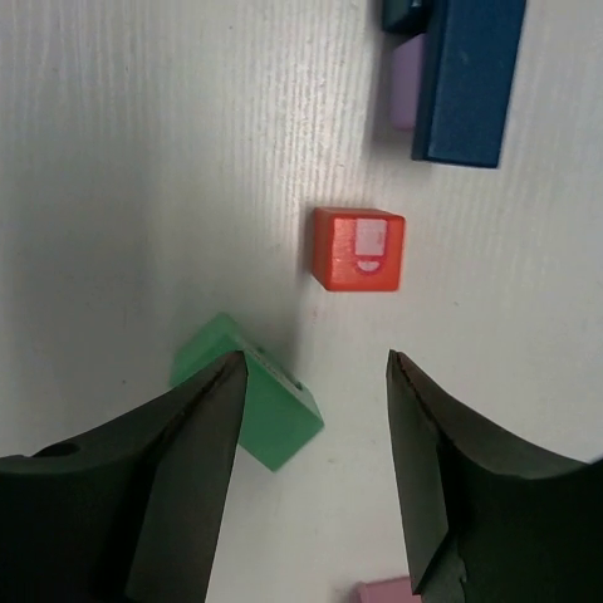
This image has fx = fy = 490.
Measured from the fingertips, the green block at <280, 413> is 5.5 centimeters away.
The distance from the fingertips to the red cube at <358, 244> is 5.5 centimeters.
To line up with the lilac block at <406, 62>, the gripper must shift right.
Relative to my fingers, the blue block at <474, 34> is on my right.
Projected onto the approach axis, the distance from the fingertips to the blue block at <474, 34> comes to 8.6 centimeters.
The gripper's remaining advance to be level with the lilac block at <406, 62> is 10.4 centimeters.
